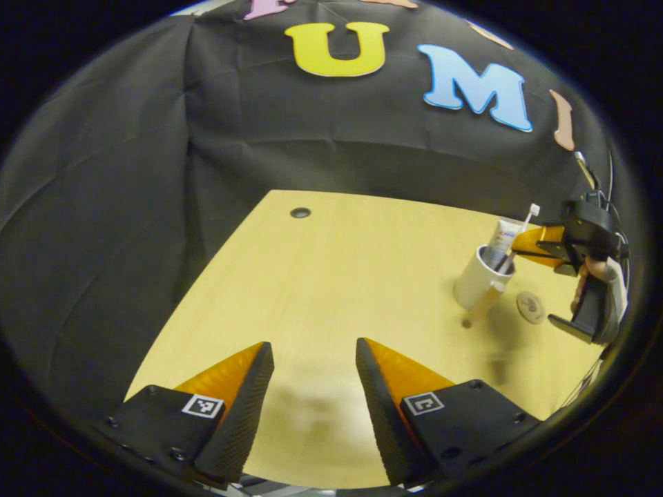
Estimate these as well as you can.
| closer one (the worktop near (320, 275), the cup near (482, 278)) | cup |
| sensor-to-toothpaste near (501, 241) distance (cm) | 25.9 |
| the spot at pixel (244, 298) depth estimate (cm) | 35.1 |
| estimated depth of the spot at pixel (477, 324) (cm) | 31.2 |
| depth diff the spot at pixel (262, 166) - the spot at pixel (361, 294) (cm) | 32.9 |
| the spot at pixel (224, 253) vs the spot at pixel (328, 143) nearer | spot at pixel (224, 253) |
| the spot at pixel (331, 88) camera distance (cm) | 51.7 |
